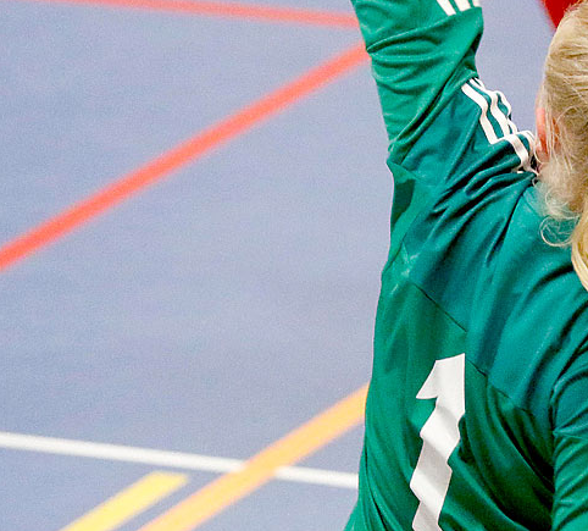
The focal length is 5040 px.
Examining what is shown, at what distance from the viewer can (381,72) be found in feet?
19.3

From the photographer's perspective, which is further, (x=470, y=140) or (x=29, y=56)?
(x=29, y=56)

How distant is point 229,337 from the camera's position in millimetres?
11715

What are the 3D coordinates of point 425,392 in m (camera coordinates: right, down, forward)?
(0.15, 0.14, 5.62)

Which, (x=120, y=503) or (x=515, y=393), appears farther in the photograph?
(x=120, y=503)

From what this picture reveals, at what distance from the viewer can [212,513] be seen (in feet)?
33.8

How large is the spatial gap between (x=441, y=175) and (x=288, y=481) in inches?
194

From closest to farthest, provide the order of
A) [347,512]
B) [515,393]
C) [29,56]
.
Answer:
1. [515,393]
2. [347,512]
3. [29,56]

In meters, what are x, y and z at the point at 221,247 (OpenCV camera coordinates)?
(-0.18, -0.05, 12.46)

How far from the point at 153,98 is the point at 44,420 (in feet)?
10.2

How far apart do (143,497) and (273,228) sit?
2299mm

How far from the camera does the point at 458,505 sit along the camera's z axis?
555 cm

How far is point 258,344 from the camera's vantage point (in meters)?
11.7

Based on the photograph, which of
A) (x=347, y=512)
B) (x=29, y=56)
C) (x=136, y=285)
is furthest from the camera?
(x=29, y=56)

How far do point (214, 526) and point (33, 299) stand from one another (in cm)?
187

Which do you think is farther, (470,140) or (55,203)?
(55,203)

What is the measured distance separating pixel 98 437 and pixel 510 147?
515cm

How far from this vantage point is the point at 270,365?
37.8ft

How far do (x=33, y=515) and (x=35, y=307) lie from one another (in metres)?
1.68

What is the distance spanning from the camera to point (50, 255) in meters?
12.4

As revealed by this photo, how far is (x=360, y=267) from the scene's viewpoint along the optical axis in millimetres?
12320

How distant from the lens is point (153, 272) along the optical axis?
40.1 feet

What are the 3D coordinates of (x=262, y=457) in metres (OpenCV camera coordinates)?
(-0.07, 0.41, 10.79)
